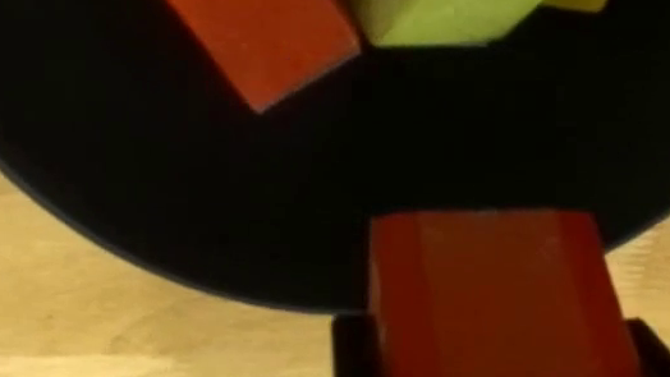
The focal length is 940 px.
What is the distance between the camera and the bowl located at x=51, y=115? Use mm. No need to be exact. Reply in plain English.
I'd say 177 mm.
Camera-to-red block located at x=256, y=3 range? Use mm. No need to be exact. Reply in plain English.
The camera is 185 mm from the red block located at x=256, y=3.
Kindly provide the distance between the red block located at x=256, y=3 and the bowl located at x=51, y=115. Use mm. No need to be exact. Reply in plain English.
Roughly 44 mm.
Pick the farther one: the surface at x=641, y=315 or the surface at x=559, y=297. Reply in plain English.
The surface at x=641, y=315.
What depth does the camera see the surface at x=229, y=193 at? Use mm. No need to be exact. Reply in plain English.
The surface at x=229, y=193 sits about 195 mm away.
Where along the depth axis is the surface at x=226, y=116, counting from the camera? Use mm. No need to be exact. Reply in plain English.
Approximately 203 mm.
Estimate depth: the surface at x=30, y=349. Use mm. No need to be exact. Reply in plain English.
Looks like 284 mm.
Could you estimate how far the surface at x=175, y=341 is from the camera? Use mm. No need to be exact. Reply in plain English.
287 mm, roughly.
